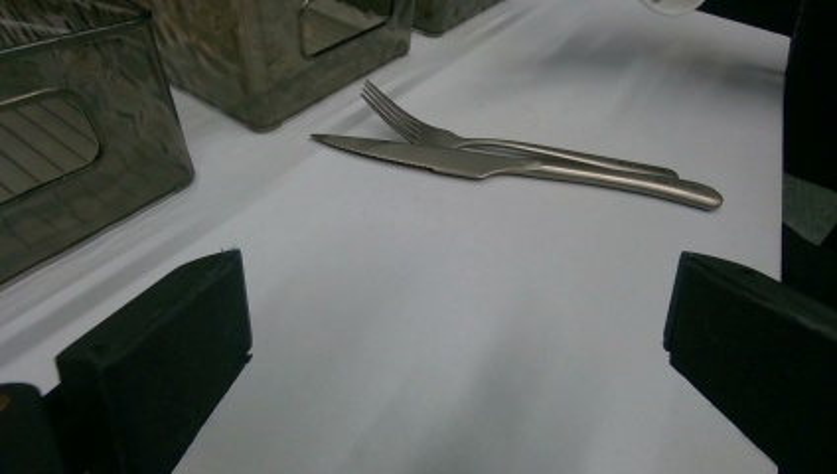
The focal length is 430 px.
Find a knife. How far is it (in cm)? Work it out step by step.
Position in the image: (474, 164)
Edge pixels: (323, 143), (720, 197)
Span in the image = √((720 − 323)² + (197 − 143)²) = 401 px
Real span ≈ 22.1 cm
Depth = focal length × real span / span in the image = 430 × 22.1 / 401 = 23.7 cm
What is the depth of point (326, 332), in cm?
16.3
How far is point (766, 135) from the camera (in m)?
0.30
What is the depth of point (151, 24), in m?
0.16
